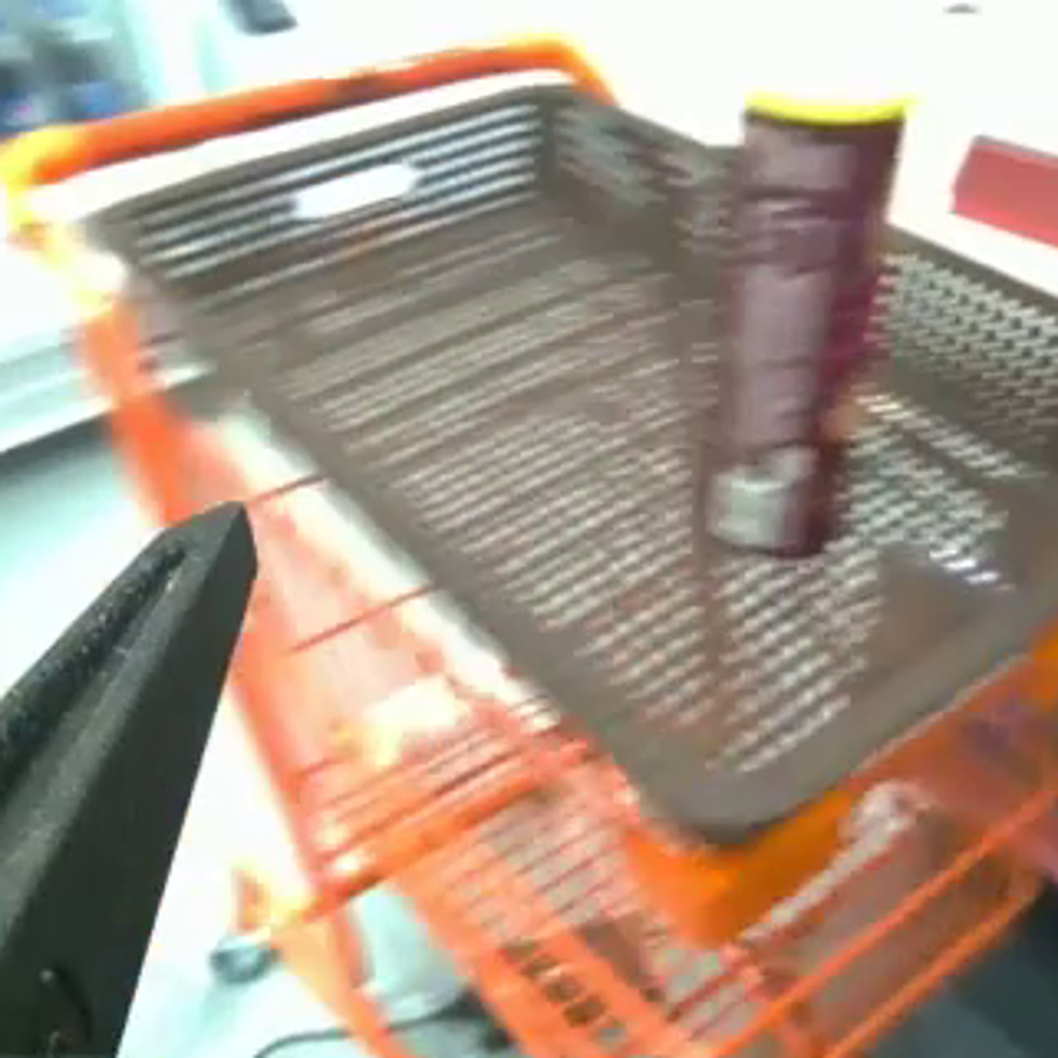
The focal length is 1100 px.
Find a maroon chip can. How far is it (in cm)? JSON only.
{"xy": [819, 149], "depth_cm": 36.8}
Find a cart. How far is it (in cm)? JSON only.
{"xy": [525, 674], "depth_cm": 37.6}
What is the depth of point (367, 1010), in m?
0.990
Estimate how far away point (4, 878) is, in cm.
7.6
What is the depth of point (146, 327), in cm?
54.6
